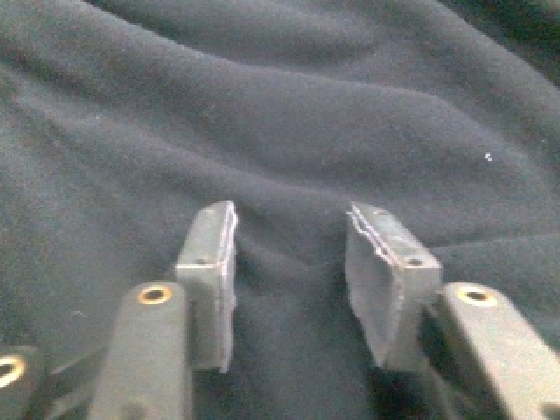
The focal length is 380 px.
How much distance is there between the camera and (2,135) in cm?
11.2

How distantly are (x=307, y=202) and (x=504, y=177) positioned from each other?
6.1 cm

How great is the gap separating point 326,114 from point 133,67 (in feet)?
0.220

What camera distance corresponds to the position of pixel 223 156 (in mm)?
118

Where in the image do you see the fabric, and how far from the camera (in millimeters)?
(254, 112), 119 millimeters

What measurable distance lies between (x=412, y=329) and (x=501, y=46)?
126 mm

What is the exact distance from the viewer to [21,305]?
0.094 meters

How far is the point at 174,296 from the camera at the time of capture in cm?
6.6

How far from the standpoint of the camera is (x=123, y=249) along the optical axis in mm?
102

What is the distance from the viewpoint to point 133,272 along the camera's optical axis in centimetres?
9.9

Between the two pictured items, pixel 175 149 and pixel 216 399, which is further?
pixel 175 149

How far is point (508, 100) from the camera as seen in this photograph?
0.131m

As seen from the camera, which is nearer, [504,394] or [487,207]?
[504,394]

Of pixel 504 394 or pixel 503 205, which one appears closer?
pixel 504 394

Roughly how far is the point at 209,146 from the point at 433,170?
6.9 centimetres

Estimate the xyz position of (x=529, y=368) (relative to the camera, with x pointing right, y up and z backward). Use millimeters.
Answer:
(34, -22, -54)

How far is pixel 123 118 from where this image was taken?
0.123 m

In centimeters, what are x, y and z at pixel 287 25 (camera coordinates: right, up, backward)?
(0.3, 6.7, -13.7)
